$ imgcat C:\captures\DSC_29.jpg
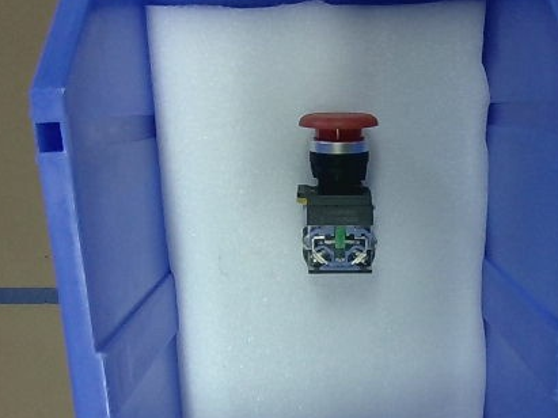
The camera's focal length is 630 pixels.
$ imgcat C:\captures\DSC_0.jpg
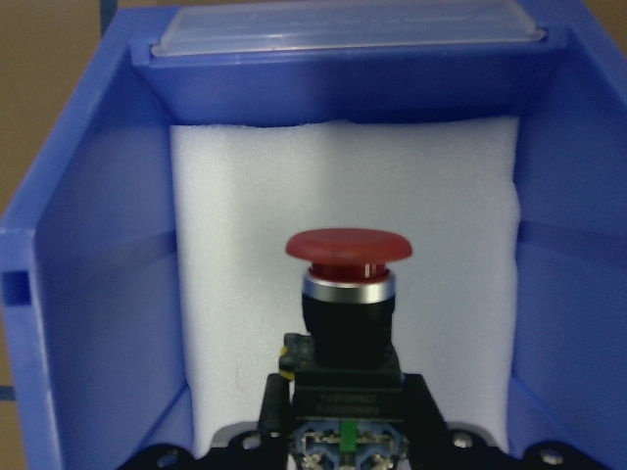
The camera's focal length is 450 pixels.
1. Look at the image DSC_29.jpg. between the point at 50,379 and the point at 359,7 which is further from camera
The point at 50,379
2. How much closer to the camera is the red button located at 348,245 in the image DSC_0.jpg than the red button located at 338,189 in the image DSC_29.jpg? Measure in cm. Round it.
18 cm
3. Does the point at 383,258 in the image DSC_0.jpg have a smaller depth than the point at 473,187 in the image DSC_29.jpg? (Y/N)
Y
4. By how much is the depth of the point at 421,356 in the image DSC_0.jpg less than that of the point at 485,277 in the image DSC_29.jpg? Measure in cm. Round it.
9 cm
